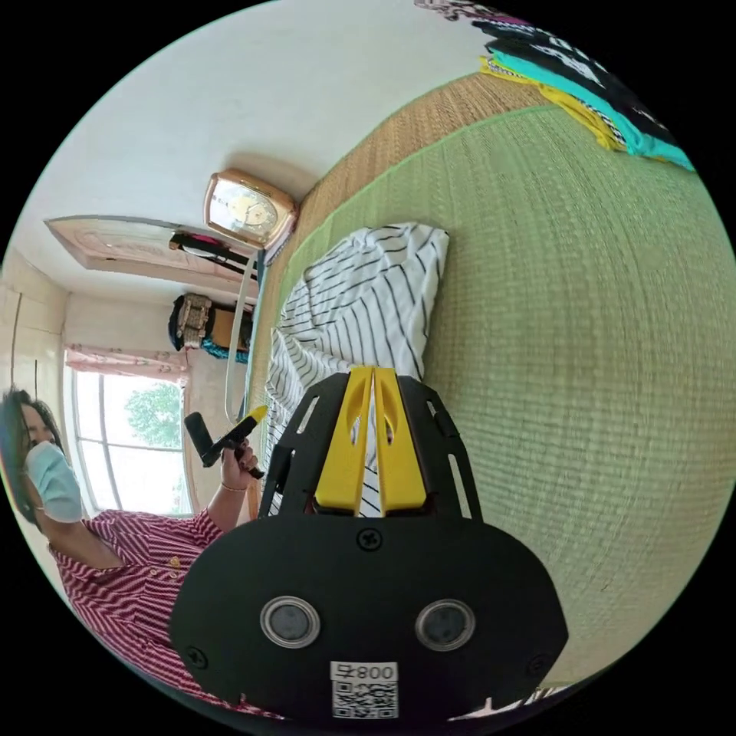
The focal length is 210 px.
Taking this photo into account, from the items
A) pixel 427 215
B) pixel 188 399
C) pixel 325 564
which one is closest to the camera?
pixel 325 564

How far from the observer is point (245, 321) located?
1.856m

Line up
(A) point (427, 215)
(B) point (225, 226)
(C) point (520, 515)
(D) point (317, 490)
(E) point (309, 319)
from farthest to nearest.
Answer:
(B) point (225, 226)
(E) point (309, 319)
(A) point (427, 215)
(C) point (520, 515)
(D) point (317, 490)

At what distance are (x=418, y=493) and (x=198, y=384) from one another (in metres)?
2.841

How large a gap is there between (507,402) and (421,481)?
123 mm

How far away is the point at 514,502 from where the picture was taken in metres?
0.127

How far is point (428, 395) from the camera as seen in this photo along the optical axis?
0.097 meters

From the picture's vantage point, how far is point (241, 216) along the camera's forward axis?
60.7 centimetres

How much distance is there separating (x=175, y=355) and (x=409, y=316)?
9.064ft

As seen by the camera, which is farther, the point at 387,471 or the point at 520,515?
the point at 520,515

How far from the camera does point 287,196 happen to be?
0.545m

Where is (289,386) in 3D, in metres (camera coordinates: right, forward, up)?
(-0.166, 0.450, -0.027)

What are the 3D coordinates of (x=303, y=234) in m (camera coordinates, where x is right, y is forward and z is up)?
(-0.180, 0.528, 0.401)

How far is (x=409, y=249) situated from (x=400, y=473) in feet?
0.782

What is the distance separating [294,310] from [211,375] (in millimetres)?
2392

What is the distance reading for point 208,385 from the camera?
2170 millimetres

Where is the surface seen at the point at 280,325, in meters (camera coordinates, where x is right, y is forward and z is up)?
(-0.237, 0.560, 0.136)

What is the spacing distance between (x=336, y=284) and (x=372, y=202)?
157 mm

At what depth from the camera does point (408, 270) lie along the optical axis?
0.731ft

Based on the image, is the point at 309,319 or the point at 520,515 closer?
the point at 520,515

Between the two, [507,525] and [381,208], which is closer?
[507,525]

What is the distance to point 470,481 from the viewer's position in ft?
0.211

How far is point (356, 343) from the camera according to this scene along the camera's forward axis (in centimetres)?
28.9
